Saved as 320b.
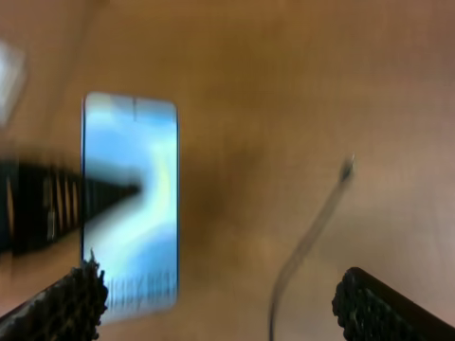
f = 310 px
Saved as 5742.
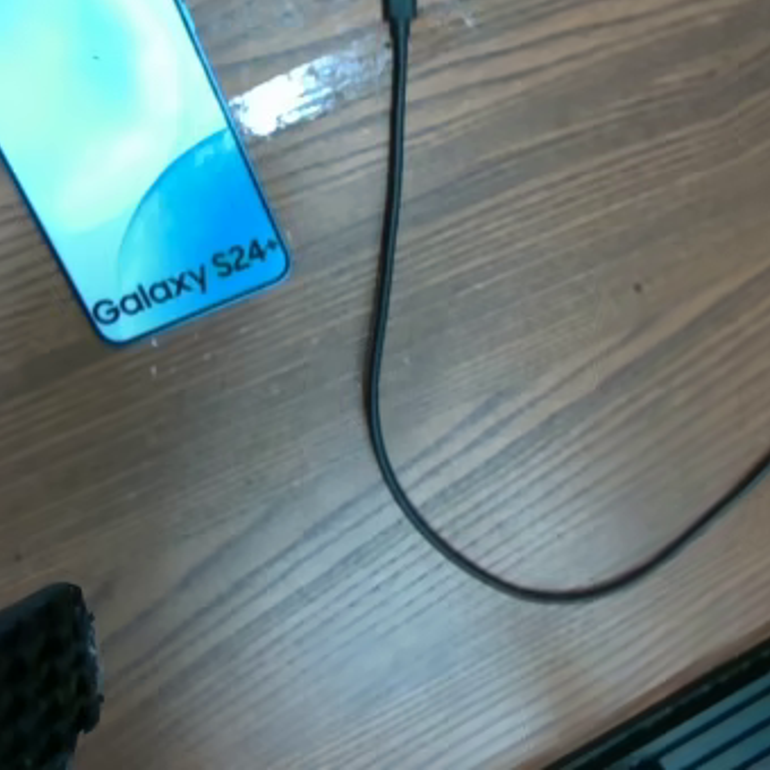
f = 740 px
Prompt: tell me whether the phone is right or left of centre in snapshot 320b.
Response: Left

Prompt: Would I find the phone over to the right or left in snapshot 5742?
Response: Left

